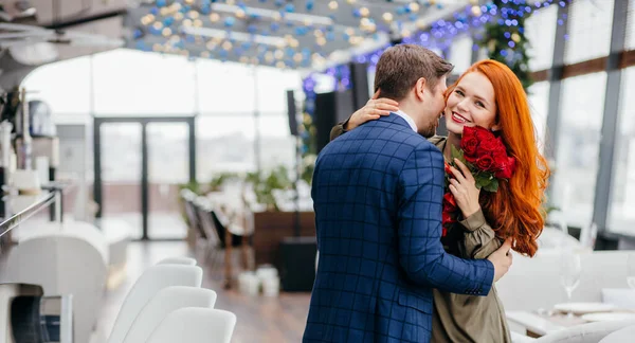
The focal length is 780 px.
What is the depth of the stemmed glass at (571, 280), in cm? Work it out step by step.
Edge pixels: (569, 250), (569, 304)
True span ≈ 24.2 cm
Span in the image = 304 - 250 = 54 px
Depth = focal length × true span / span in the image = 780 × 24.2 / 54 = 349.6 cm
